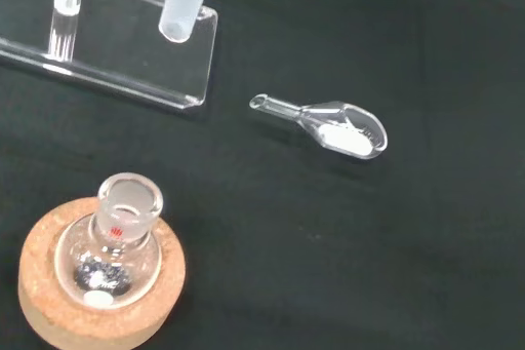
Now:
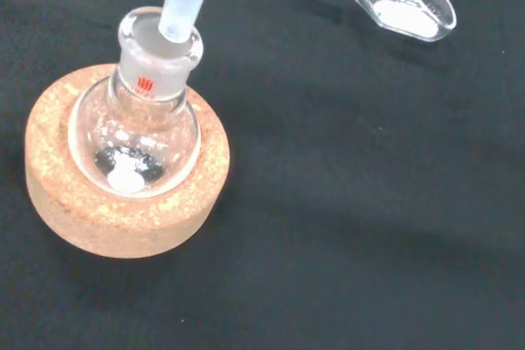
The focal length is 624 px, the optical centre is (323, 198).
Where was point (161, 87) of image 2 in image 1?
[128, 233]
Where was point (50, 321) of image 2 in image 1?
out of view
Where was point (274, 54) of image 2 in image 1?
[230, 174]
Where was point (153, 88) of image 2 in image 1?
[122, 234]
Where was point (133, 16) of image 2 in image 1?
[110, 182]
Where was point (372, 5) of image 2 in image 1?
[317, 129]
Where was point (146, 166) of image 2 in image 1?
[115, 285]
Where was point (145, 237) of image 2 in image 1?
[112, 342]
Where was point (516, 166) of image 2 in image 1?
[434, 267]
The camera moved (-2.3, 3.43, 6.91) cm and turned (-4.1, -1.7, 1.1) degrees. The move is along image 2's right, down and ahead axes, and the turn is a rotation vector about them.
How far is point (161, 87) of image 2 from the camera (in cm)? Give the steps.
Match in image 1: (128, 233)
Lens distortion: small
Without the rotation = (128, 233) rotated by (4.1, 1.7, -1.1) degrees = (149, 192)
Parallax in y = 192 - 87 = 105 px
Pixels from centre = 192 - 198 = -6 px
Depth = (focal length * move down - pixels from centre * move ahead) / parallax = (624 * 3.43 - (-6) * 6.91) / 105 = (2140.32 - (-41.46)) / 105 = 2181.78 / 105 = 20.8 cm
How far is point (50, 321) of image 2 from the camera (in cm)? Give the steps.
Match in image 1: out of view, so can't triangulate
Depth by eye ~ 23.7 cm
